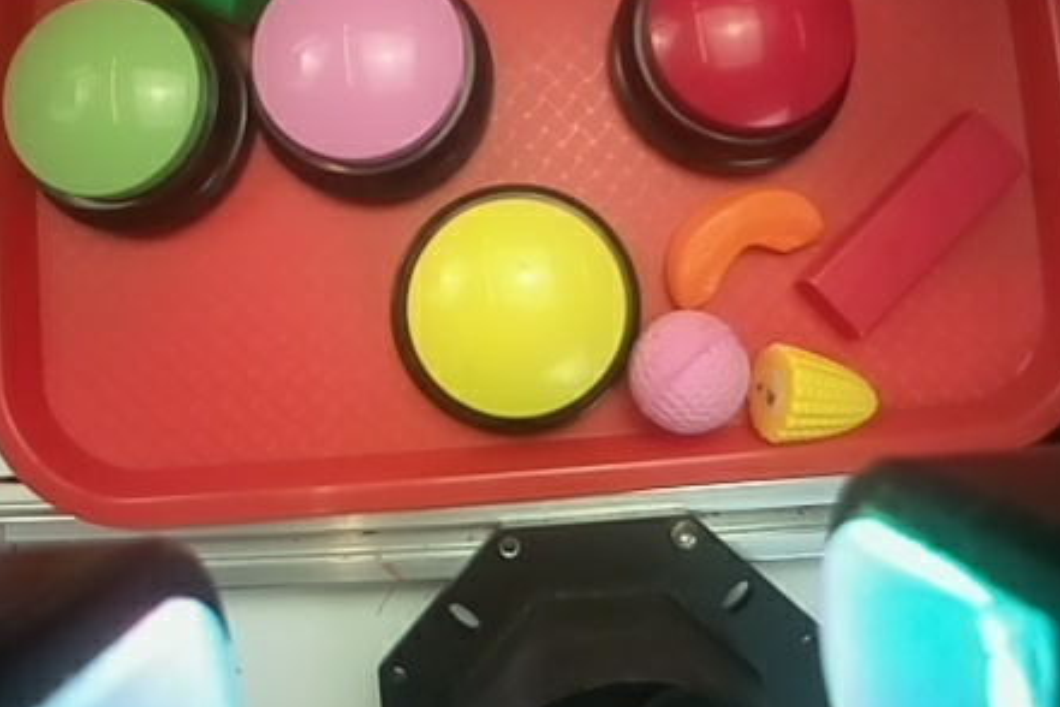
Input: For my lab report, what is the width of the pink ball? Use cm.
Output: 4.0
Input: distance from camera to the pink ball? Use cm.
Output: 25.8
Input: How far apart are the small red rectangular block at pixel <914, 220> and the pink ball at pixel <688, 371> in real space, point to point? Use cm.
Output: 10.4
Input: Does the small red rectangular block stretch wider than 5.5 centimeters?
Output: nope
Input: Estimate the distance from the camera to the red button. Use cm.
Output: 25.9
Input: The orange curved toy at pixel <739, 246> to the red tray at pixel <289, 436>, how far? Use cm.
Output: 17.5
